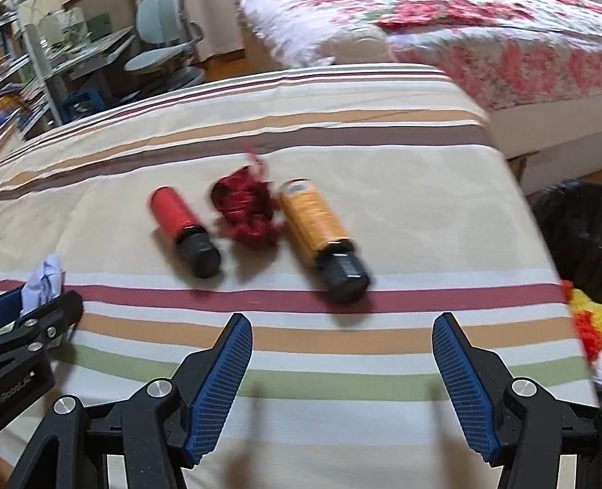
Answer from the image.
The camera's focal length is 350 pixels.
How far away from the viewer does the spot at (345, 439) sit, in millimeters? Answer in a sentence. Relative to the camera, the spot at (345, 439) sits at a depth of 113 mm.
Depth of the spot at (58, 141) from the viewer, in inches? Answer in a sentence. From the lens, the spot at (58, 141) is about 15.8 in away.
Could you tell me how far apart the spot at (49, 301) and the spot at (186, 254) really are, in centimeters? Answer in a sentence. The spot at (186, 254) lies at a distance from the spot at (49, 301) of about 8.5 cm.
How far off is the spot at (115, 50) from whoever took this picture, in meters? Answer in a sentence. The spot at (115, 50) has a depth from the camera of 1.689 m.
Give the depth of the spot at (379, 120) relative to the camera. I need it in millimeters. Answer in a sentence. The spot at (379, 120) sits 261 mm from the camera.
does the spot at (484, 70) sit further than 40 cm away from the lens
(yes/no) Yes
